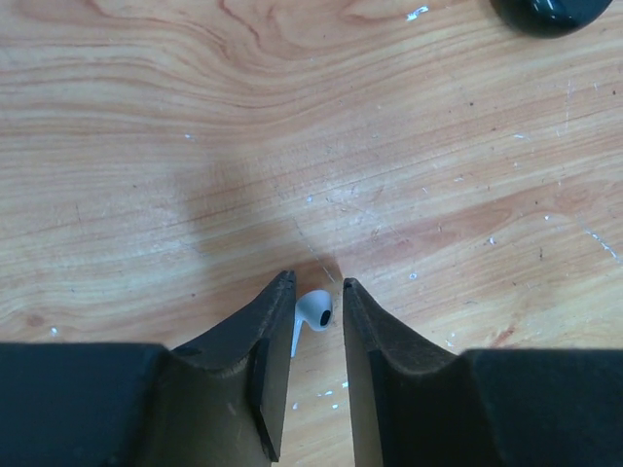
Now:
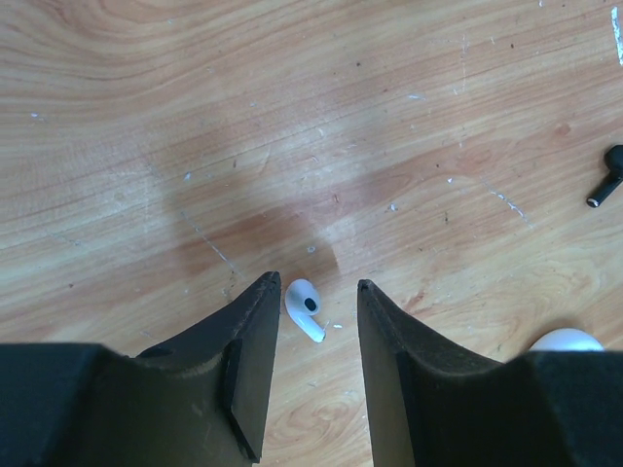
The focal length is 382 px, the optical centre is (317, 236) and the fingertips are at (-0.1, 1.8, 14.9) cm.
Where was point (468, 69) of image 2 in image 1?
[571, 113]
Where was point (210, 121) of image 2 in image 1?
[336, 149]
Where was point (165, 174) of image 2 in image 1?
[291, 196]
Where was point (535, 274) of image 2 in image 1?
out of view
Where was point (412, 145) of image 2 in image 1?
[514, 181]
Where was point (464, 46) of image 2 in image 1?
[569, 91]
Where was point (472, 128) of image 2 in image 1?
[571, 169]
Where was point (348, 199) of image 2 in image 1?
[452, 230]
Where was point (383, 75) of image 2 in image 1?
[492, 115]
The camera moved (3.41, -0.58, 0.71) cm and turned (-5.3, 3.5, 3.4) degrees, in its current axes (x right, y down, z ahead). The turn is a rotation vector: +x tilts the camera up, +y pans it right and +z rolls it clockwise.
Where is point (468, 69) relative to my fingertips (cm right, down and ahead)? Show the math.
Match in image 1: (571, 113)
Lens distortion: small
Without the rotation = (571, 113) rotated by (5.3, -3.5, -3.4) degrees = (538, 64)
Disparity in x = 538 - 468 = 70 px
Pixels from centre = 538 - 317 = 221 px
Depth = (focal length * move right - pixels from centre * move ahead) / disparity = (382 * 3.41 - 221 * 0.71) / 70 = (1302.62 - 156.91) / 70 = 1145.71 / 70 = 16.4 cm
Right of the camera = (x - centre x) * depth / focal length = (468 - 317) * 16.4 / 382 = 6.5 cm
Down from the camera = (y - centre y) * depth / focal length = (69 - 236) * 16.4 / 382 = -7.2 cm
From the fingertips = (right, down, depth) - fingertips = (6.5, -7.2, 16.4) - (-0.1, 1.8, 14.9) = (6.6, -9.0, 1.5) cm
Would closing now pinch that exact spot? no
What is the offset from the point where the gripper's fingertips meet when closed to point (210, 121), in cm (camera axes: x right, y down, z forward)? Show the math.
Match in image 1: (336, 149)
Lens distortion: small
Without the rotation = (336, 149) rotated by (5.3, -3.5, -3.4) degrees = (306, 111)
Disparity in x = 306 - 210 = 96 px
Pixels from centre = 306 - 317 = -11 px
Depth = (focal length * move right - pixels from centre * move ahead) / disparity = (382 * 3.41 - (-11) * 0.71) / 96 = (1302.62 - (-7.81)) / 96 = 1310.43 / 96 = 13.7 cm
Right of the camera = (x - centre x) * depth / focal length = (210 - 317) * 13.7 / 382 = -3.8 cm
Down from the camera = (y - centre y) * depth / focal length = (121 - 236) * 13.7 / 382 = -4.1 cm
From the fingertips = (right, down, depth) - fingertips = (-3.8, -4.1, 13.7) - (-0.1, 1.8, 14.9) = (-3.7, -5.9, -1.2) cm
Would closing now pinch that exact spot? no
